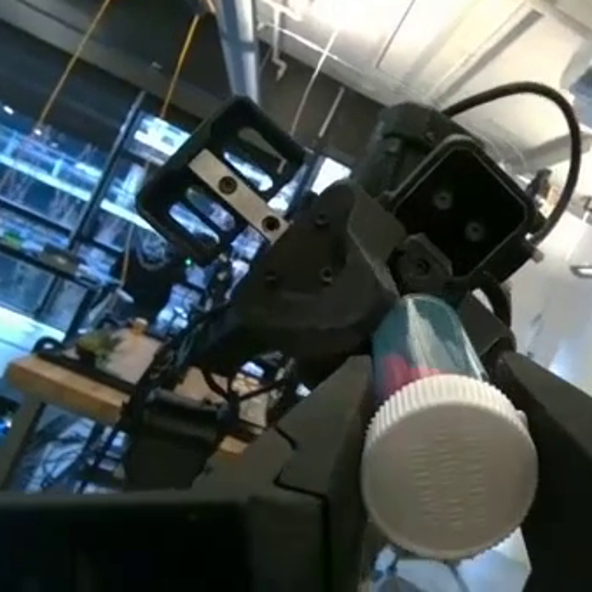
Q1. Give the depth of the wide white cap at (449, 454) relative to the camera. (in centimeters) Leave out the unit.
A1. 8

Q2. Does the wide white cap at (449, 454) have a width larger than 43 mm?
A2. no

